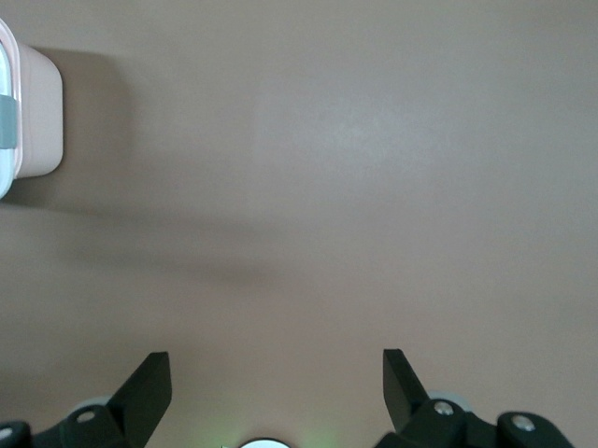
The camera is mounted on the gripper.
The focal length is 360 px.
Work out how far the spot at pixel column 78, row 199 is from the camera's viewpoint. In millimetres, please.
The camera is 626 millimetres from the spot at pixel column 78, row 199.
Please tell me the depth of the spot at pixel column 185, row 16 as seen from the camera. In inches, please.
Roughly 22.9 inches from the viewpoint.
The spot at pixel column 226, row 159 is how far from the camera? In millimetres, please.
Around 618 millimetres.
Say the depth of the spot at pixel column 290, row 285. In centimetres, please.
Around 65.2 centimetres.
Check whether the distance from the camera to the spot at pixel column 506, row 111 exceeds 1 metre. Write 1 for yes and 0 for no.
0
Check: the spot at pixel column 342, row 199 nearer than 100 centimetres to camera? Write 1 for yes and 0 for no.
1
